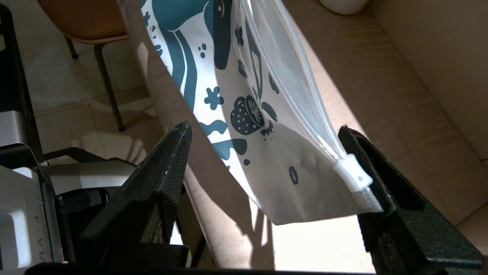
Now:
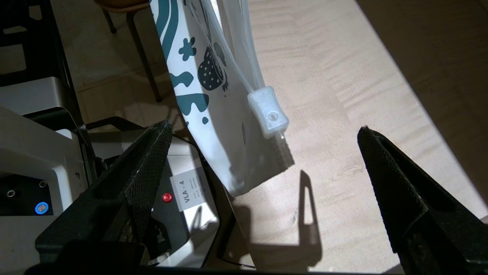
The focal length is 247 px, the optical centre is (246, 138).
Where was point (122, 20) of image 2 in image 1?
[86, 48]
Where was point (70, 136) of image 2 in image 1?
[30, 175]
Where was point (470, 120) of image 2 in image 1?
[412, 161]
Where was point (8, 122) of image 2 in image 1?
out of view
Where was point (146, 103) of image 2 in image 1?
[107, 132]
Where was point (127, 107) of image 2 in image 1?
[86, 136]
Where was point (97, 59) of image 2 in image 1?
[53, 85]
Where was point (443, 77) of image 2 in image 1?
[390, 125]
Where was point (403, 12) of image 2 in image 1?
[355, 69]
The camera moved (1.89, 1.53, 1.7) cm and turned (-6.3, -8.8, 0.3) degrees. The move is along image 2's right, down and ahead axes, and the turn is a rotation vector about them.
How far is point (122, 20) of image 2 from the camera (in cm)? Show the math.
Same point in image 1: (86, 48)
Lens distortion: small
With the camera's turn undone = (86, 48) rotated by (6.3, 8.8, -0.3) degrees = (129, 26)
Parallax in x = 129 − 122 = 7 px, too small to triangulate
Depth ≈ 114.8 cm
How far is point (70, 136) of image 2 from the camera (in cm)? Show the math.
Same point in image 1: (30, 175)
Lens distortion: small
With the camera's turn undone = (30, 175) rotated by (6.3, 8.8, -0.3) degrees = (91, 146)
Parallax in x = 91 − 70 = 21 px
Pixels from centre = 91 − 246 = -155 px
Depth = (focal length × move right − pixels from centre × move ahead) ÷ parallax = (247 × 1.89 − (-155) × 1.7) ÷ 21 = (466.83 − (-263.5)) ÷ 21 = 730.33 ÷ 21 = 34.8 cm
